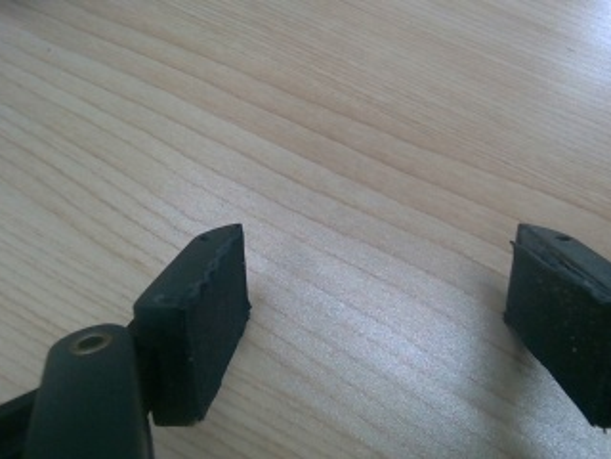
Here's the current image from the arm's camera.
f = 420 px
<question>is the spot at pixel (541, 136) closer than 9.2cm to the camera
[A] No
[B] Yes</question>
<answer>A</answer>
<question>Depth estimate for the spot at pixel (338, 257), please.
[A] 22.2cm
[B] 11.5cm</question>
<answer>B</answer>
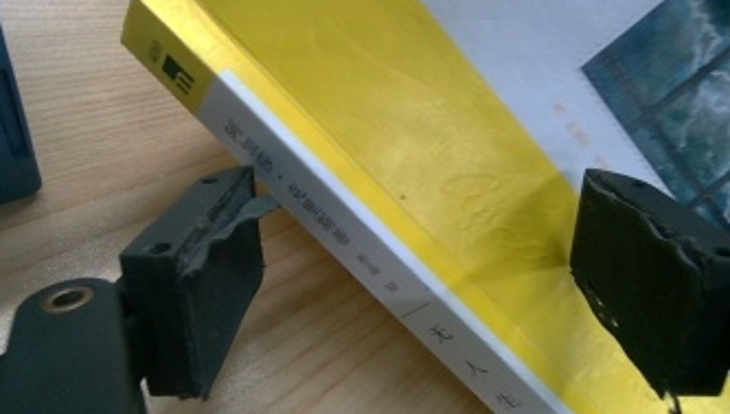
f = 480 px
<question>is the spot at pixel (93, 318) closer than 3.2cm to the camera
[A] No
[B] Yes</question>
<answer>A</answer>
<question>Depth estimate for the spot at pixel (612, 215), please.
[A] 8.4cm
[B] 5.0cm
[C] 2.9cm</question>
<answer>A</answer>
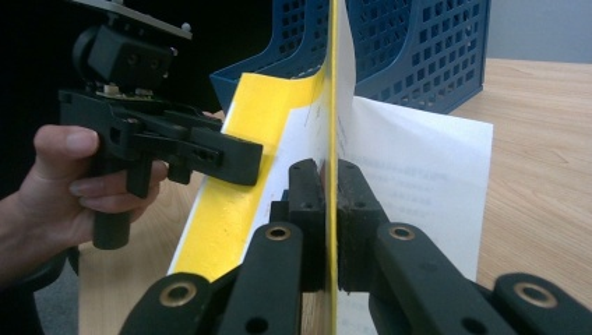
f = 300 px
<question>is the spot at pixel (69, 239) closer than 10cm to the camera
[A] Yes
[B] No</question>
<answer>B</answer>
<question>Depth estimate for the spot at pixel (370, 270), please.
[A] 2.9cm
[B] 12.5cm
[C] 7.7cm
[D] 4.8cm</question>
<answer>C</answer>
